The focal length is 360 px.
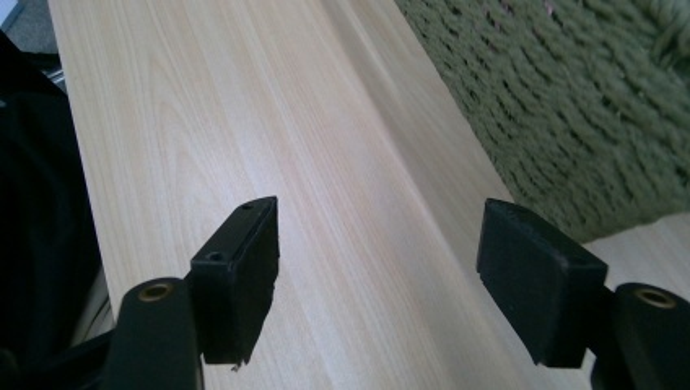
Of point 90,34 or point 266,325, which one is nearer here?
point 266,325

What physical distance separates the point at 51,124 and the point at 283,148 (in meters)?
0.294

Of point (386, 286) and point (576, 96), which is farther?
point (386, 286)

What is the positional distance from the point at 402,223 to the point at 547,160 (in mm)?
77

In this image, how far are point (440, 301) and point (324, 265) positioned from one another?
2.46 inches

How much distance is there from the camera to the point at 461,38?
16.7 centimetres

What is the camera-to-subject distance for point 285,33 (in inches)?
9.51

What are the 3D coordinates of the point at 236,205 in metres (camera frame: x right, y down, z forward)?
(-0.065, 0.007, 0.212)

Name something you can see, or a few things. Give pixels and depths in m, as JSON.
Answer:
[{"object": "bare table", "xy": [269, 122], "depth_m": 0.224}, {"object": "basket wall", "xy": [570, 122], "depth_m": 0.117}]

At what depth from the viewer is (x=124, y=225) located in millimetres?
223

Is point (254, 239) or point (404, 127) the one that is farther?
point (404, 127)

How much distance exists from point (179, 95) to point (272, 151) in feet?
0.279

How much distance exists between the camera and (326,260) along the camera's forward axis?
0.193 m

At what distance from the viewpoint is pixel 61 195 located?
306 mm

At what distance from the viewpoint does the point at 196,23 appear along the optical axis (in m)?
0.259

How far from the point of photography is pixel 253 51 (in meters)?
0.242

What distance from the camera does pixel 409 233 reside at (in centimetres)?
18.9

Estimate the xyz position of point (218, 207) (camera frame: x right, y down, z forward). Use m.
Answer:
(-0.076, 0.008, 0.214)
